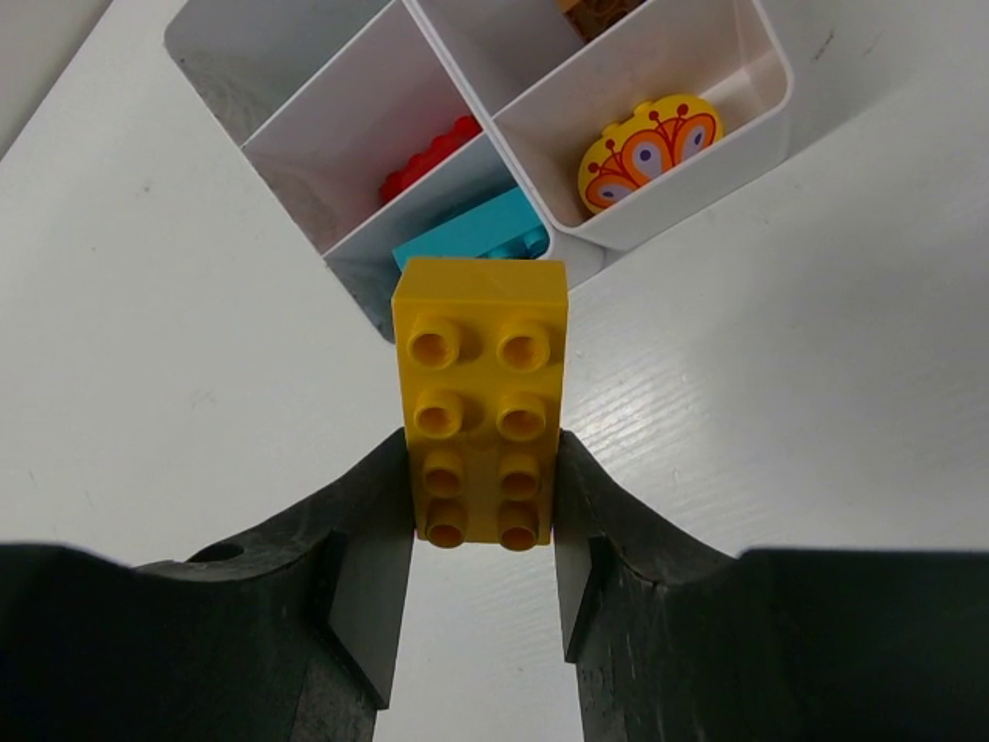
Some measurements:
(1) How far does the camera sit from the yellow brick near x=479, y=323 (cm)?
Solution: 11.0 cm
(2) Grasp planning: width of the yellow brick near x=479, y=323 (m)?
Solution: 0.031 m
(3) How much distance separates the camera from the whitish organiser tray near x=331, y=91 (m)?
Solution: 0.243 m
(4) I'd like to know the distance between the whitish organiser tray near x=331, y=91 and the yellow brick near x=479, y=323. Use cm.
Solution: 18.0 cm
